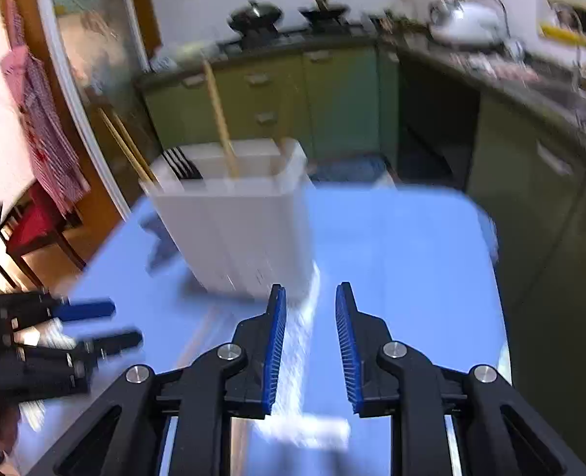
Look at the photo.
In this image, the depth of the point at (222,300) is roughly 34 cm.
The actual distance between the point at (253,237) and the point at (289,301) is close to 10 cm.
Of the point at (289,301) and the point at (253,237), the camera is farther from the point at (289,301).
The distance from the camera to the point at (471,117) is 72 cm.
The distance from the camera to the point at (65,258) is 162 cm.
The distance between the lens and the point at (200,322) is 32 cm.
